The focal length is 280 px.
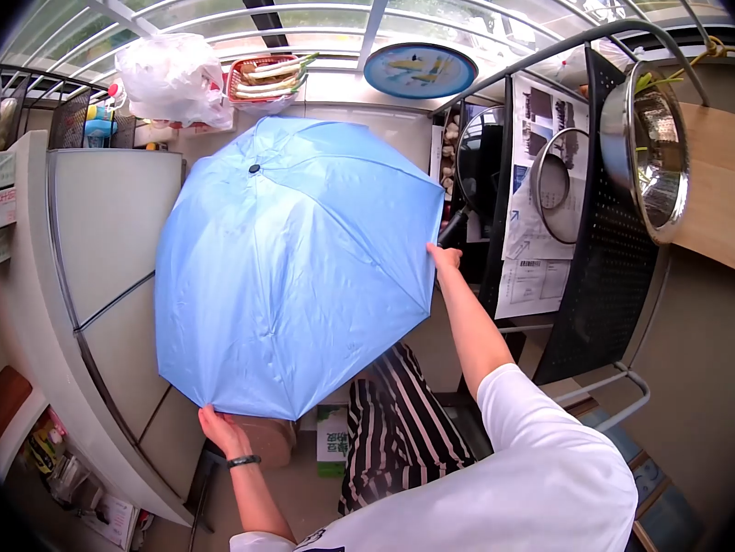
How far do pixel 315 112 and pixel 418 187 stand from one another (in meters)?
1.265

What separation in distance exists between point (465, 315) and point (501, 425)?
0.222 meters

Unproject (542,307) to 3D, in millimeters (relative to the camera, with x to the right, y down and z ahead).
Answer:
(465, 89, 649)

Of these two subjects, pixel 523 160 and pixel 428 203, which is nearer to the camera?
pixel 523 160

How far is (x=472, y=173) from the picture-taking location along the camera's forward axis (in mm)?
706

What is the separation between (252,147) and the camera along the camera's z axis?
58.4 cm

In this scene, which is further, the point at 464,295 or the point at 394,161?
the point at 394,161

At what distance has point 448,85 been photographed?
2.646 ft

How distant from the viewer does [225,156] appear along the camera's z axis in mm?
590

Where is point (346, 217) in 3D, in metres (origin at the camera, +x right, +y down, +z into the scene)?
(-0.042, -0.114, 0.549)

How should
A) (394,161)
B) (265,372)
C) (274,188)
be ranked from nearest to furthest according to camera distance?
(265,372) → (274,188) → (394,161)

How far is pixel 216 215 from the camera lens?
49.7 cm

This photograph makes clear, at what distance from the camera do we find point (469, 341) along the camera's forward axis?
436 mm

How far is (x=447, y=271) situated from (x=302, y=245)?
11.32 inches

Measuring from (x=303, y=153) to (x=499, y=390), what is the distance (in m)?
0.580

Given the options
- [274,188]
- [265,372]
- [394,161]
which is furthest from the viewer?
[394,161]

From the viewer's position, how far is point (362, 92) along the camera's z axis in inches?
35.06

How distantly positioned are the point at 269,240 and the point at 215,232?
0.120m

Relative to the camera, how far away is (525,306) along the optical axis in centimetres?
63.2

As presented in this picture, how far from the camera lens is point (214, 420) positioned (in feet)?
1.308

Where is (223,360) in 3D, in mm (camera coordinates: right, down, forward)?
(-264, 156, 455)

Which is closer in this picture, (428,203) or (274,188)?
(274,188)

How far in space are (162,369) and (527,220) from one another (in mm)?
887
